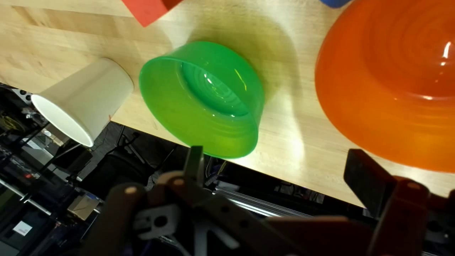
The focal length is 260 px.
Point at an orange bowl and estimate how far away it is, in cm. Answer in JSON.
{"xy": [384, 82], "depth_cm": 18.2}
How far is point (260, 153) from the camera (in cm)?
31.8
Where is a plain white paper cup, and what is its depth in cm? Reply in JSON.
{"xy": [78, 104], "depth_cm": 25.2}
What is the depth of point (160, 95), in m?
0.259
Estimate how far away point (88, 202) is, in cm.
323.0
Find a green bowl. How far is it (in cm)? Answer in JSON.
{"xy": [201, 86], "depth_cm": 27.5}
